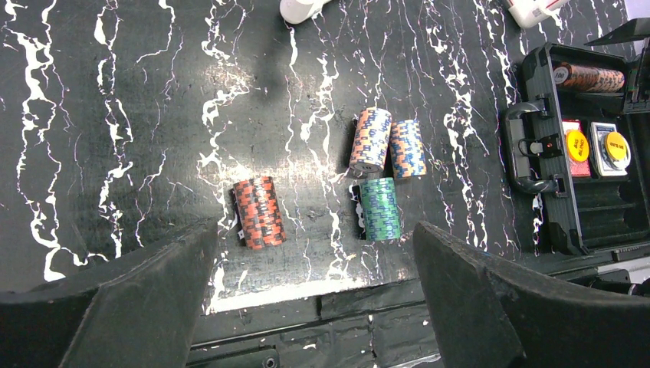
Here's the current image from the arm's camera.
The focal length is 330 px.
- farther item, the spot at column 154, row 245 vs the spot at column 159, row 111: the spot at column 159, row 111
- the spot at column 28, row 225 depth: 0.28 m
- the spot at column 289, row 130 to the spot at column 174, row 29 dist: 0.16 m
- viewer distance to the spot at column 26, row 30: 0.30 m
- the spot at column 287, row 221 range from camera: 0.36 m
- distance camera to the spot at column 174, row 29: 0.35 m
- the spot at column 289, row 130 depth from viewpoint: 0.38 m
